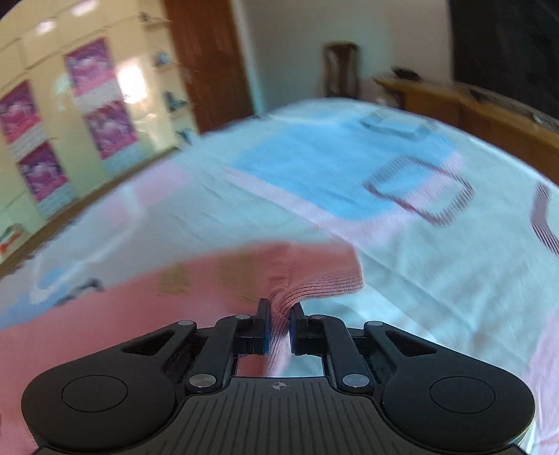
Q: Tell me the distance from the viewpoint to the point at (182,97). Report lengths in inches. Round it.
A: The point at (182,97) sits about 97 in away.
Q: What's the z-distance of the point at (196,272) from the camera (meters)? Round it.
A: About 0.23 m.
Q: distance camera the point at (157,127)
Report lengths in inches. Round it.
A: The point at (157,127) sits about 82 in away.
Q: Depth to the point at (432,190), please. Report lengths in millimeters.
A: Its depth is about 260 mm.
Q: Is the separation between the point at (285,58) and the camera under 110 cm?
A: No
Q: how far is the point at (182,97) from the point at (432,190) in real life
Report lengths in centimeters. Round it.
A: Estimated: 301 cm.
